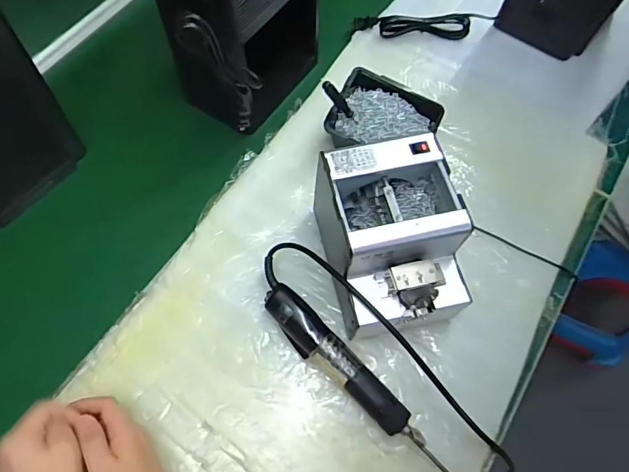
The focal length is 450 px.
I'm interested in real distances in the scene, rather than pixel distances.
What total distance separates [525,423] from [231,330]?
4.195ft

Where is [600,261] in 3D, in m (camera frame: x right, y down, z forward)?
(0.589, 0.053, 0.983)

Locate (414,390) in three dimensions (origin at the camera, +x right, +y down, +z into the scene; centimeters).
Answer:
(11.0, 17.3, 51.7)

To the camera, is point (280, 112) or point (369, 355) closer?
point (369, 355)

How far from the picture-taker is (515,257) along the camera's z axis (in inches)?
23.23

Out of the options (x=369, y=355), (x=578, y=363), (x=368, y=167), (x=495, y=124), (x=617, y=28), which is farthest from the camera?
(x=578, y=363)

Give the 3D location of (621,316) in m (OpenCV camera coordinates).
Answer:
(0.696, 0.183, 1.087)

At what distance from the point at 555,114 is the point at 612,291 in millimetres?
520

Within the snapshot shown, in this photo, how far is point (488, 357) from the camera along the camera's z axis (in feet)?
1.782

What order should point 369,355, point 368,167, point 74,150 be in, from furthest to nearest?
point 74,150 > point 369,355 > point 368,167

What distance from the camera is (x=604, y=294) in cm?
105.5

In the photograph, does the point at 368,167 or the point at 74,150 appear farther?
the point at 74,150

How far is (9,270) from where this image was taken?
0.690m

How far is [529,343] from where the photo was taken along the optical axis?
0.554 m

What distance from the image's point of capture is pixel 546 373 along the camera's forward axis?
1.327 metres

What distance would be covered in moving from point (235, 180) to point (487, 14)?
51.6 cm

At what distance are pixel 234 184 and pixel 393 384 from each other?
32.9cm

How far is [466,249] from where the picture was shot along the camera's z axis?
1.921 ft

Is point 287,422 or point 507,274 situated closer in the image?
point 287,422

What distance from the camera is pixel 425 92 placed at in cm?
71.4

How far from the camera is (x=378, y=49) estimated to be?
74.6 centimetres

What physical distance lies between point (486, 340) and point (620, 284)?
2.078 ft

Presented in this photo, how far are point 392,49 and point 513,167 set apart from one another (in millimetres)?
270
